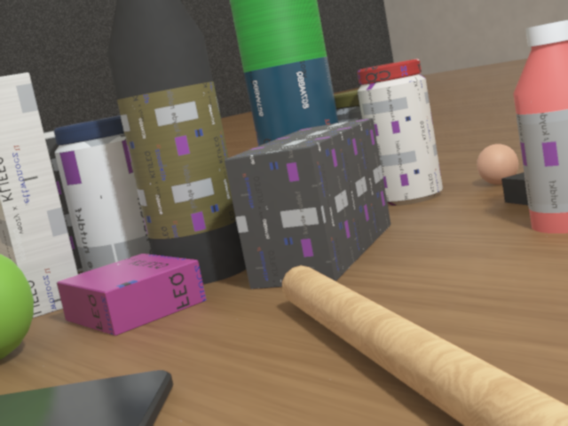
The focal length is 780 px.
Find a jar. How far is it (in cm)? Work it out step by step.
Location: (402, 130)
Edge pixels: (388, 64), (411, 203)
Size in pixels = √((411 - 388)² + (203 - 64)²) = 141 px
Real size ≈ 13.5 cm
Depth = focal length · real size / size in pixels = 780 · 13.5 / 141 = 74.7 cm
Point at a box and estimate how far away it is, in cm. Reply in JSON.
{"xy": [131, 292], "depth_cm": 51.7}
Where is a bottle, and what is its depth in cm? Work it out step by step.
Location: (545, 126)
Edge pixels: (540, 26), (540, 232)
Size in pixels = 232 - 26 = 206 px
Real size ≈ 14.5 cm
Depth = focal length · real size / size in pixels = 780 · 14.5 / 206 = 54.9 cm
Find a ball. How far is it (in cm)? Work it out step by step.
Location: (497, 163)
Edge pixels: (480, 174), (513, 152)
Size in pixels = √((513 - 480)² + (174 - 152)²) = 40 px
Real size ≈ 3.8 cm
Depth = focal length · real size / size in pixels = 780 · 3.8 / 40 = 74.1 cm
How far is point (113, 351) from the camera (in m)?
0.48
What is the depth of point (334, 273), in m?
0.54
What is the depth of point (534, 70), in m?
0.54
